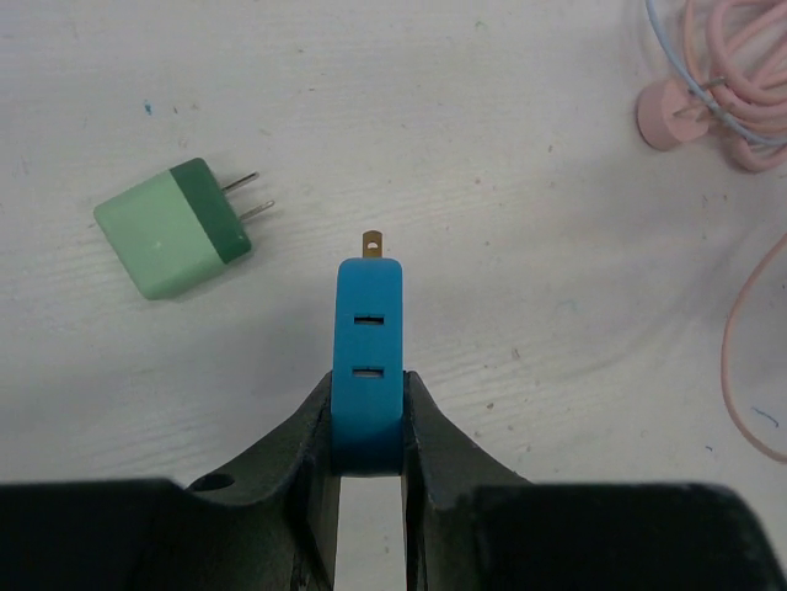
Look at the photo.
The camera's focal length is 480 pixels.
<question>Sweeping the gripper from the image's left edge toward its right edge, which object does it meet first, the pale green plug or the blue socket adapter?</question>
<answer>the pale green plug</answer>
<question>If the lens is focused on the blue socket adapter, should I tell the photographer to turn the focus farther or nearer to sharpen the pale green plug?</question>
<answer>farther</answer>
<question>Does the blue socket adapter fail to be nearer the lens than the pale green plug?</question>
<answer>no</answer>
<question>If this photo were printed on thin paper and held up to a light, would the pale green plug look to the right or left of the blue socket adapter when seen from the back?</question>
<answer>right</answer>
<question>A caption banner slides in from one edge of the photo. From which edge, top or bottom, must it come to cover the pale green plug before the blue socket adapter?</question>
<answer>top</answer>
